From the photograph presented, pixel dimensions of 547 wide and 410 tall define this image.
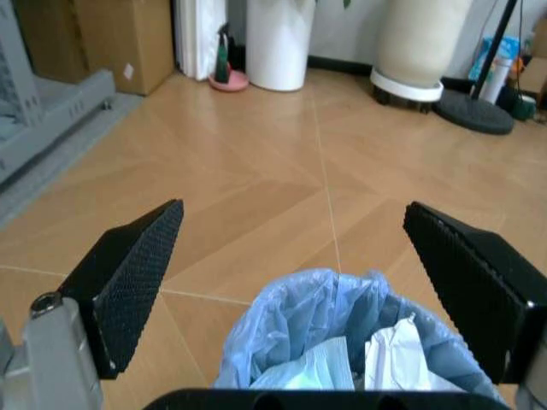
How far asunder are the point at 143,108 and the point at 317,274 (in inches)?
43.37

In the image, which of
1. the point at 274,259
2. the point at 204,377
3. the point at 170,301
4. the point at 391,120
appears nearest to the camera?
the point at 204,377

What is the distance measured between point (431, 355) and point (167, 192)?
702mm

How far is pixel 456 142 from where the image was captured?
1267mm

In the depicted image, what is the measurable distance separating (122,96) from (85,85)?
0.766 feet

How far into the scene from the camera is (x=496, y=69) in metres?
1.634

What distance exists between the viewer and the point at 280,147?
3.444 ft

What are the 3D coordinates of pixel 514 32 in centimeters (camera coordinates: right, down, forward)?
(152.4, -81.5, 172.3)

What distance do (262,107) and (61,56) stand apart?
0.872 metres

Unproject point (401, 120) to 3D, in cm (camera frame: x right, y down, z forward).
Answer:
(65.4, -32.6, 138.9)

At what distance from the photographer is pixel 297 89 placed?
1.540 meters

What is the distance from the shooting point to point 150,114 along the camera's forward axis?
1.127 m

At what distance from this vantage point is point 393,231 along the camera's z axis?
2.547ft

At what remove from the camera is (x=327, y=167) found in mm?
986

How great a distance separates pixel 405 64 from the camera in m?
1.396

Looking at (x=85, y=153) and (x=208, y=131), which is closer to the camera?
(x=85, y=153)

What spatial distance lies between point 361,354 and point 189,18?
142.2 cm

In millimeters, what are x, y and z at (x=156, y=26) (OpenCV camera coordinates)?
(-526, -617, 1261)

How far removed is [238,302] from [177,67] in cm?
130.7

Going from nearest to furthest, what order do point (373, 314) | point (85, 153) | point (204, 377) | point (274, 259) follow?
point (373, 314)
point (204, 377)
point (274, 259)
point (85, 153)

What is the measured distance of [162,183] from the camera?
81.6cm

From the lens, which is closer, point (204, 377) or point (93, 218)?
point (204, 377)

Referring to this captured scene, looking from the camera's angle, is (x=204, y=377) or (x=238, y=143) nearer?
(x=204, y=377)
